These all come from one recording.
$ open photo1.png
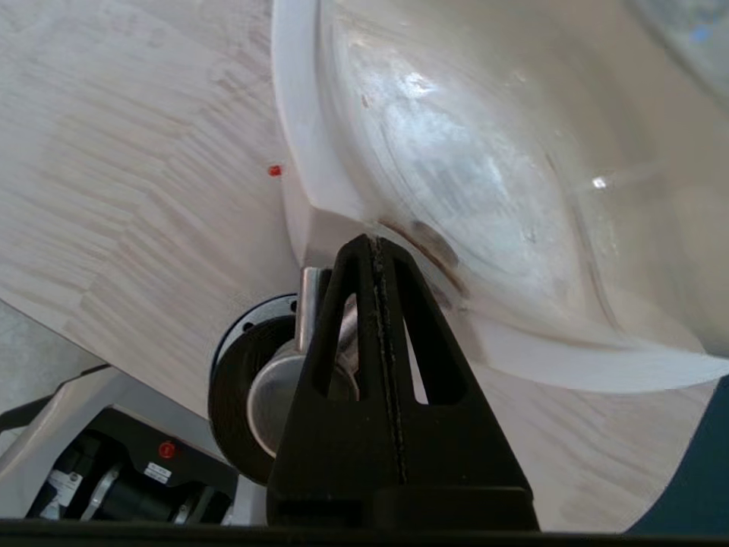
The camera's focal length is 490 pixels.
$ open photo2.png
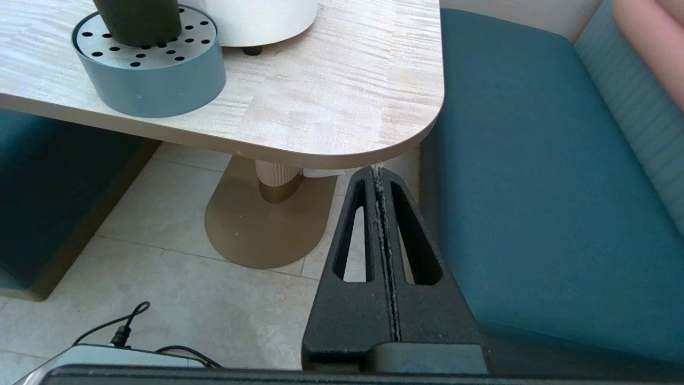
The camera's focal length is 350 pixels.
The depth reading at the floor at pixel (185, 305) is 0.918 metres.
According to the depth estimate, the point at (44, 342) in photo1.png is 1.103 metres from the camera.
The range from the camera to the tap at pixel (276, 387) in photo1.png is 0.131 metres.
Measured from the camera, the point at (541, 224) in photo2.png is 0.665 metres away.
